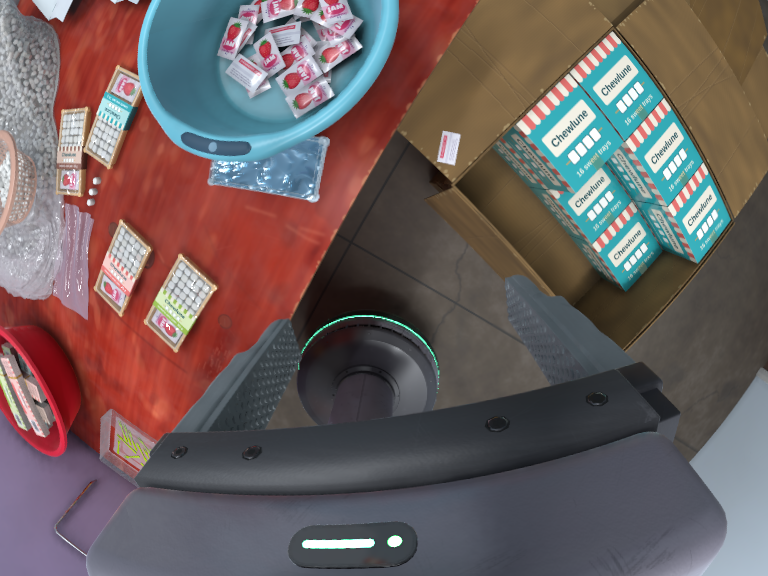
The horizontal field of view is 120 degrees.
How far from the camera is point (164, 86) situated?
0.983 ft

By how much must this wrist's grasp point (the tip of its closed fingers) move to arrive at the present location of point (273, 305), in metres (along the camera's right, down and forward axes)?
(-0.151, 0.006, 0.277)

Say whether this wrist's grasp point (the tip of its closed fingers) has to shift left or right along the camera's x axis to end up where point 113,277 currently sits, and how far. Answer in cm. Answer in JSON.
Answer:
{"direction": "left", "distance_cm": 41.1}

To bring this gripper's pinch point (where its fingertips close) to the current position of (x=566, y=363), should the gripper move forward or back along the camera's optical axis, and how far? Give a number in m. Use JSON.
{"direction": "back", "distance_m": 0.084}

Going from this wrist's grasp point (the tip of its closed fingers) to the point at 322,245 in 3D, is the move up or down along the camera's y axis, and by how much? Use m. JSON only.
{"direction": "up", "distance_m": 0.067}

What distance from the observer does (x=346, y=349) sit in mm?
978

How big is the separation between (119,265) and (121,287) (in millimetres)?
34

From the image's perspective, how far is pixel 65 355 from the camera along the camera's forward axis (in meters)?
0.514

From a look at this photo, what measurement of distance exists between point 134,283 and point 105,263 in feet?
0.210

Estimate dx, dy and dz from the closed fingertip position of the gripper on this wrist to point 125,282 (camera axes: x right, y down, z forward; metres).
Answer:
(-0.386, -0.024, 0.263)

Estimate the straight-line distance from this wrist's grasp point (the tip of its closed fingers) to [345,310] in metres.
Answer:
1.060

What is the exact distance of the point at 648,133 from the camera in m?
0.527

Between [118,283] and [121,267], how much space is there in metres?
0.028

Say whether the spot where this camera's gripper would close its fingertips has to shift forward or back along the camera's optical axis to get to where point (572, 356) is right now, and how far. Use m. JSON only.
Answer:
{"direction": "back", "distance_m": 0.088}

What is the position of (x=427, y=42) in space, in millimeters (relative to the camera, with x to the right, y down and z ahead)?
(50, -282, 356)

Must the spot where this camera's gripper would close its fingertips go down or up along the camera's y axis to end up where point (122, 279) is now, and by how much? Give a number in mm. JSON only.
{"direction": "up", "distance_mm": 29}

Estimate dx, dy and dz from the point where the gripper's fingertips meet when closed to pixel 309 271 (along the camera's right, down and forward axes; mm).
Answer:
(-99, -37, 261)

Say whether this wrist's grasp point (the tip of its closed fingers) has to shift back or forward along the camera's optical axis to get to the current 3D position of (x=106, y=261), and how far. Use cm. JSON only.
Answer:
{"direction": "forward", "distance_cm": 25.5}

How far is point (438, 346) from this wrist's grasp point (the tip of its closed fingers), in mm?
1105

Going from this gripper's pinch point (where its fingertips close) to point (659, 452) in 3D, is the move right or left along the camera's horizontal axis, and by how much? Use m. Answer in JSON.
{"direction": "right", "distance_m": 0.036}
